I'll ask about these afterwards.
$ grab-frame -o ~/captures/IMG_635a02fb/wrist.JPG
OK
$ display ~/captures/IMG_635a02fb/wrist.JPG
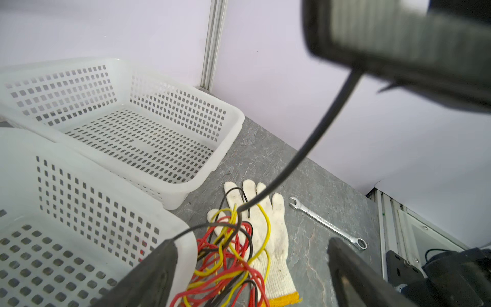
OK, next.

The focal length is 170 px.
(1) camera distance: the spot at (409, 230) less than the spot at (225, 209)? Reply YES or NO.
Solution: NO
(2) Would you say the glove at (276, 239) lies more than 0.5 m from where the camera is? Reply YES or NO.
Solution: NO
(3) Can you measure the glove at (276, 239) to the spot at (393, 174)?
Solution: They're about 0.442 m apart.
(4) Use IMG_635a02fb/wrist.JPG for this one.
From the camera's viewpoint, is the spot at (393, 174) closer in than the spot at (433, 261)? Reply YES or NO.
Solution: NO
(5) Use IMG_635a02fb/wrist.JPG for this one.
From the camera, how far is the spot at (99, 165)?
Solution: Somewhere near 0.190 m.
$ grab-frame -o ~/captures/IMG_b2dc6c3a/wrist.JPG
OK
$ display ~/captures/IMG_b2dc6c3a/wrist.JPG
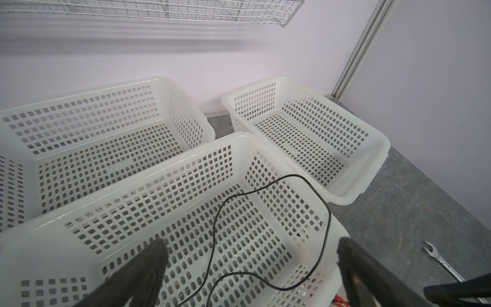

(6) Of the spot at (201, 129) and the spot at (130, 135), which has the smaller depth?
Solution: That's the spot at (201, 129).
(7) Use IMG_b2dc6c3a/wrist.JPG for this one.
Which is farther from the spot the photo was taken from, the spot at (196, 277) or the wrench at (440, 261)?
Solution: The wrench at (440, 261) is further away.
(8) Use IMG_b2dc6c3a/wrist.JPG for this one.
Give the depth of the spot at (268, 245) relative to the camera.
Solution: Maybe 0.319 m.
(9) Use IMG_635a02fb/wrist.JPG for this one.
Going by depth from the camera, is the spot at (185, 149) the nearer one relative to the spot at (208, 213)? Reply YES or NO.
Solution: NO
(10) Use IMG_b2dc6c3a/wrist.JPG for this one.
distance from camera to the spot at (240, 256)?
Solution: Estimated at 0.295 m.
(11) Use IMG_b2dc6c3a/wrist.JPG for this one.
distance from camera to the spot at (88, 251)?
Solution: It's roughly 0.247 m from the lens.
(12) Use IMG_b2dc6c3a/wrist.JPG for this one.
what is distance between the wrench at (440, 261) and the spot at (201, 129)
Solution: Somewhere around 0.542 m.
